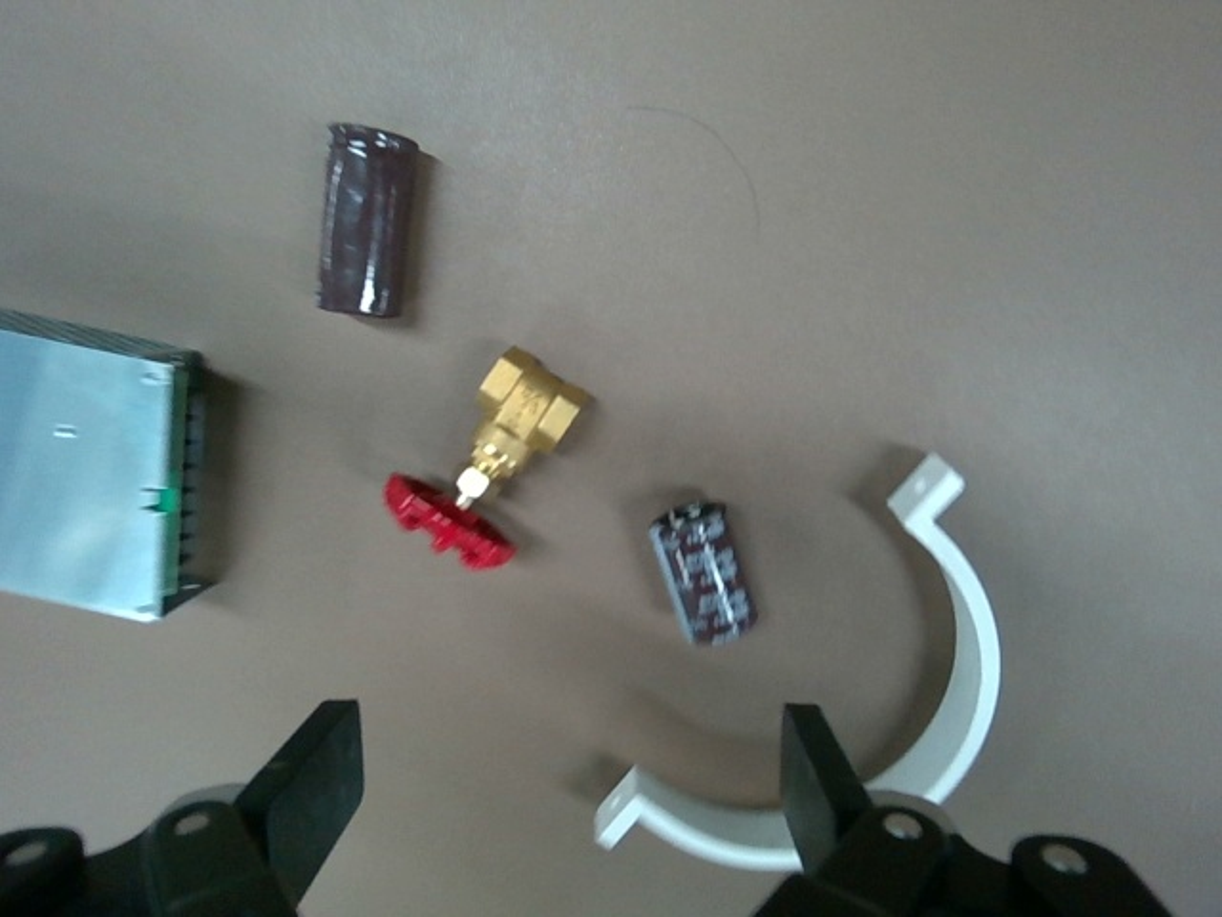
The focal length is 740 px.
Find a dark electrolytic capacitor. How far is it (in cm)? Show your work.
Position in the image: (371, 167)
Edge pixels: (359, 313), (375, 128)
Apparent span = √((375 − 359)² + (313 − 128)²) = 186 px
Physical span ≈ 6.1 cm
Distance = focal length × physical span / apparent span = 740 × 6.1 / 186 = 24.3 cm
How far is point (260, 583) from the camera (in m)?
0.306
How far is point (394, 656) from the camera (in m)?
0.310
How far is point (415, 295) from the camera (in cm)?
27.7
